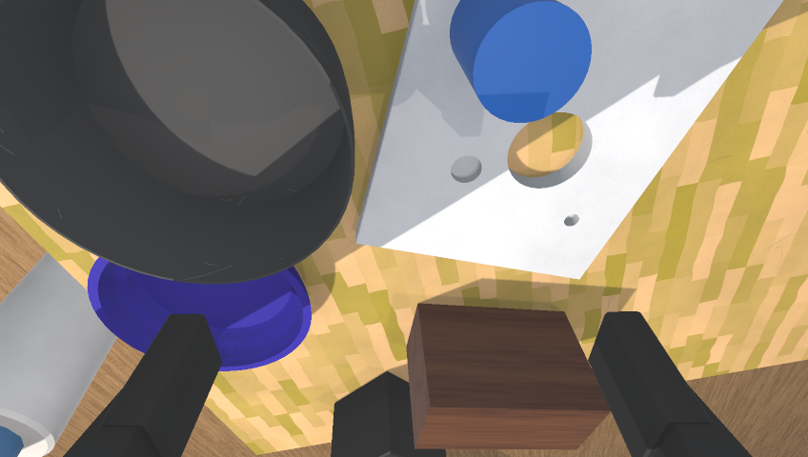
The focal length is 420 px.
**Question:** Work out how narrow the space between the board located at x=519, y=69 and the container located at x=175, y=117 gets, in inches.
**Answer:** 0.6 inches

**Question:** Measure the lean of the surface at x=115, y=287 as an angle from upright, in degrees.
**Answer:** 24 degrees

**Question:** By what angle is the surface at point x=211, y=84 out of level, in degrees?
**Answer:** 0 degrees

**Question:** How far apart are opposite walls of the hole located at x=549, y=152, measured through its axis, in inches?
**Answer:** 1.5 inches

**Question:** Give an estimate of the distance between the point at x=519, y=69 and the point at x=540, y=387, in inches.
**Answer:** 7.0 inches

